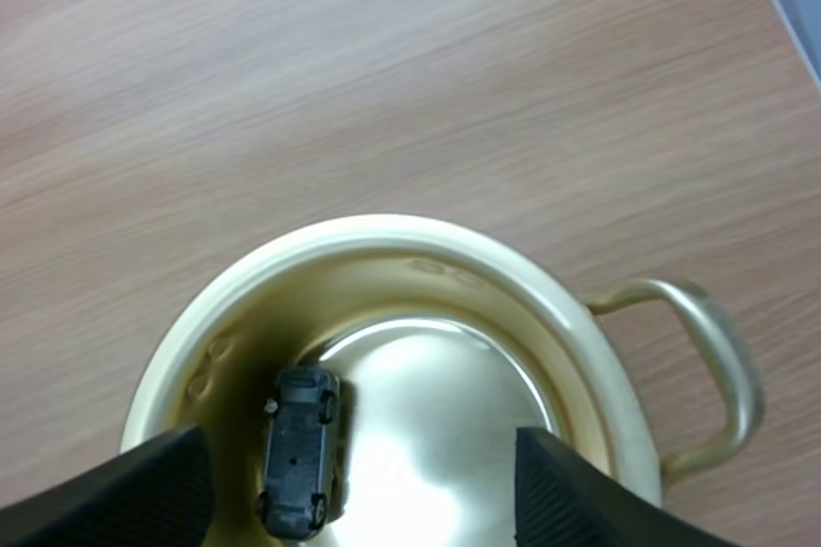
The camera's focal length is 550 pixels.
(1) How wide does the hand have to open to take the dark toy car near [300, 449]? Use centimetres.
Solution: 2.8cm.
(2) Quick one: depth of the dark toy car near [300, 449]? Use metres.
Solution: 0.216m.
